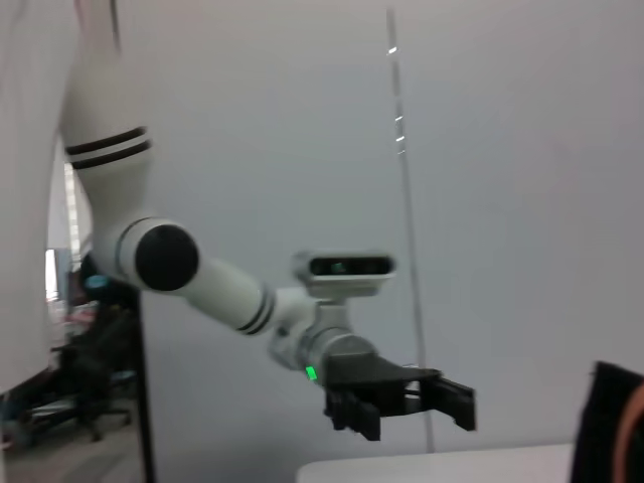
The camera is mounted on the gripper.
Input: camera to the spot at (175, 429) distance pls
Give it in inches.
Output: 33.9
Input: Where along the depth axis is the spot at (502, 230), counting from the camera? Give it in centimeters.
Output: 86.0
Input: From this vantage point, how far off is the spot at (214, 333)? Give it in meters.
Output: 0.865
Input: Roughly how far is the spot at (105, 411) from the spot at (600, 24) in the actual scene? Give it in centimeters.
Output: 368.2
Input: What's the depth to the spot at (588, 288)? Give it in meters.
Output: 0.857
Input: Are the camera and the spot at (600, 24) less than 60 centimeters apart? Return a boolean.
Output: False
